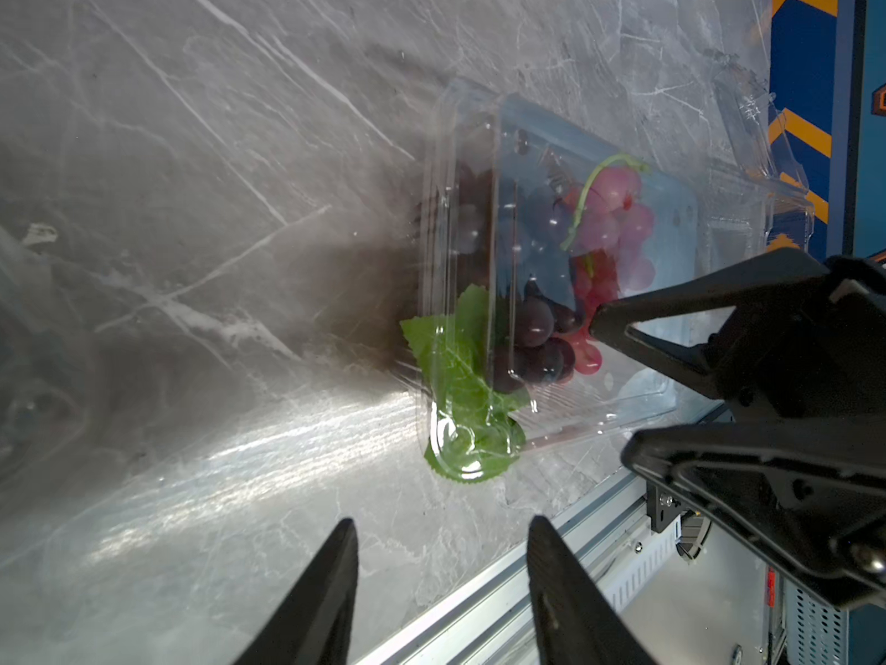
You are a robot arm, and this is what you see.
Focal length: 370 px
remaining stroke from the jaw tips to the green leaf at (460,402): 45 millimeters
